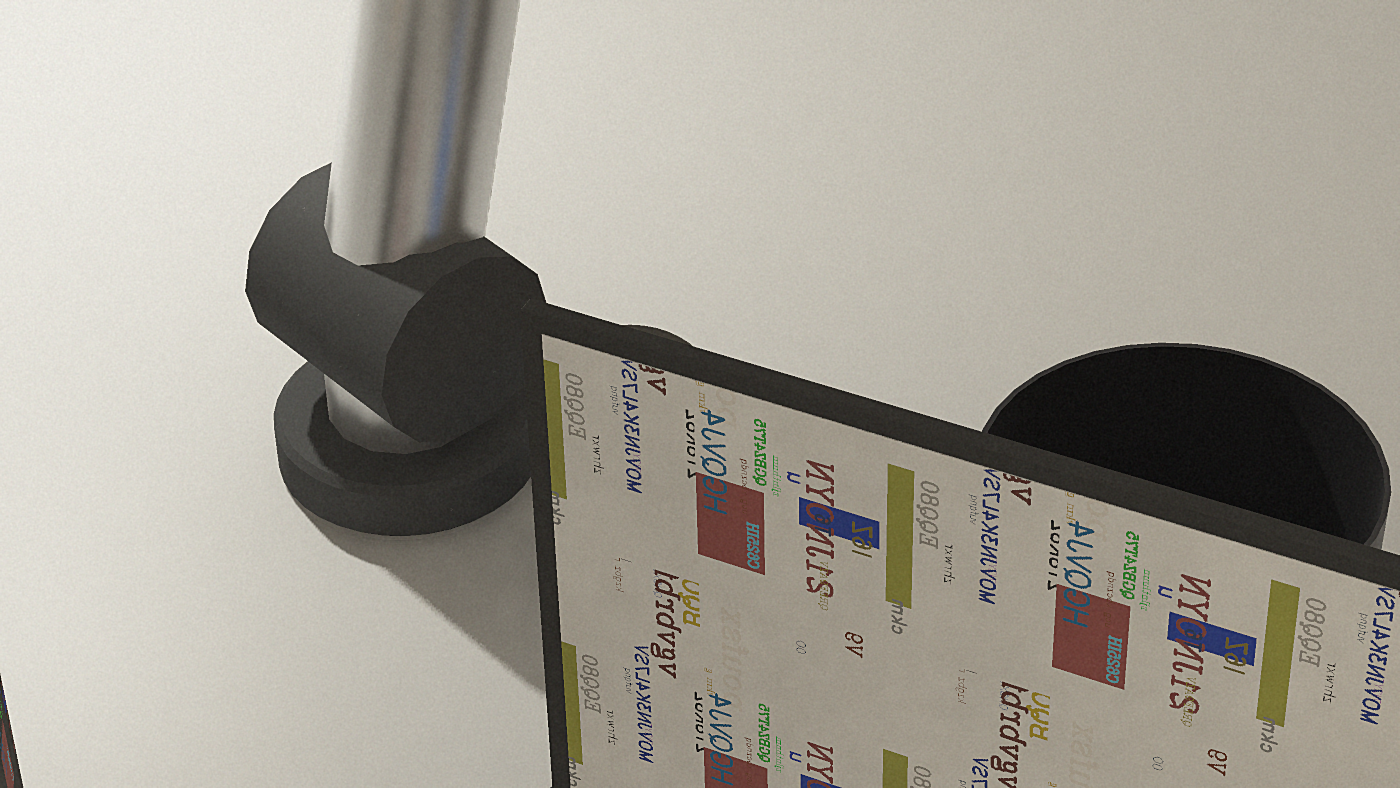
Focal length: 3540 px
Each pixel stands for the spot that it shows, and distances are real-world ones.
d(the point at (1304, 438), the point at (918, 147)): 1.4 feet
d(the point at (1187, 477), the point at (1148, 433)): 0.1 feet
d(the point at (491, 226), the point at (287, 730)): 1.4 feet
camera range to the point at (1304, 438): 5.8 feet
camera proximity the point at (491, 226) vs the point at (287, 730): the point at (287, 730)
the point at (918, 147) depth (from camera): 7.0 feet
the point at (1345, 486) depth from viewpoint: 5.8 feet
